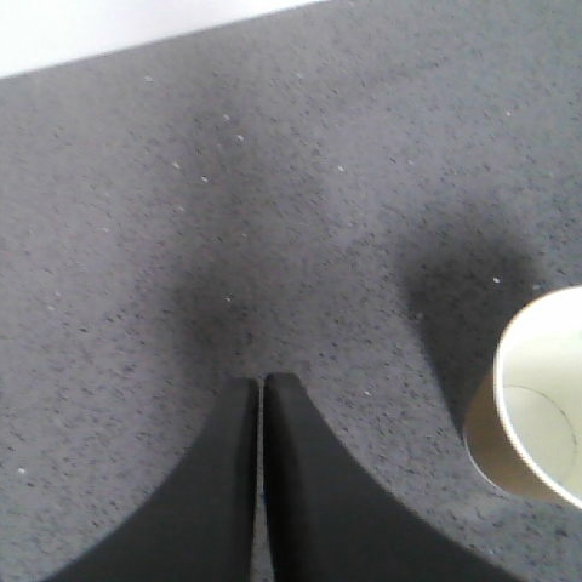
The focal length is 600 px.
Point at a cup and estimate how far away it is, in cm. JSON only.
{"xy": [563, 418], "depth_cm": 33.6}
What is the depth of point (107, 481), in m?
0.360
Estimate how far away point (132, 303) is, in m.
0.399
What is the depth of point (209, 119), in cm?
45.7
